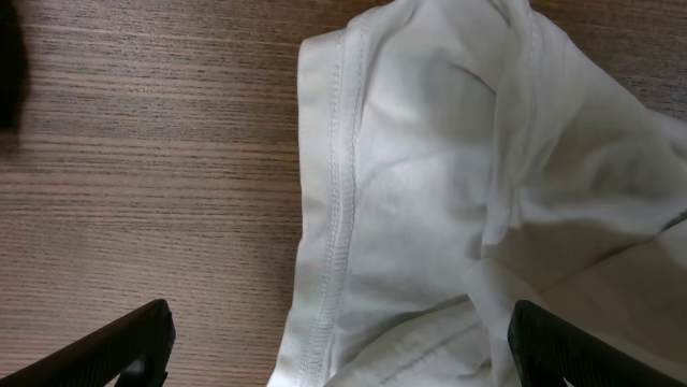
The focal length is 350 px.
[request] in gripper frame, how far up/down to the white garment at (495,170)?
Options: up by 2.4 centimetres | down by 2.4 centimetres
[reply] up by 2.4 centimetres
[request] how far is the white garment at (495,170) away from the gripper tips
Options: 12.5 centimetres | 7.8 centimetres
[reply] 7.8 centimetres
